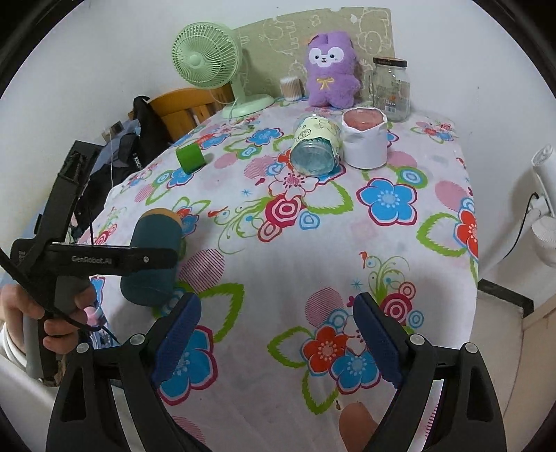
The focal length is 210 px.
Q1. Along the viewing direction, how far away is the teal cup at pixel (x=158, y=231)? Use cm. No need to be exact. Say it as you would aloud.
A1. Twenty-two centimetres

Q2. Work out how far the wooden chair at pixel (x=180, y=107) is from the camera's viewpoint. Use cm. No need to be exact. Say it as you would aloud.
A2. Seventy-nine centimetres

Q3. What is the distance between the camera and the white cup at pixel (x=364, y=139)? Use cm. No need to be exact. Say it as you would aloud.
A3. Twenty-three centimetres

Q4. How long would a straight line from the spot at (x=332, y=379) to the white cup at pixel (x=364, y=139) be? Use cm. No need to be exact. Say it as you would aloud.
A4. Twenty-six centimetres

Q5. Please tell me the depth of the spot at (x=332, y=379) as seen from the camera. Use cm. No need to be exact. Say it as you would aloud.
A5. Fourteen centimetres

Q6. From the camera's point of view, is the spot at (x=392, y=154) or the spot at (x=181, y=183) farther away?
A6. The spot at (x=181, y=183)

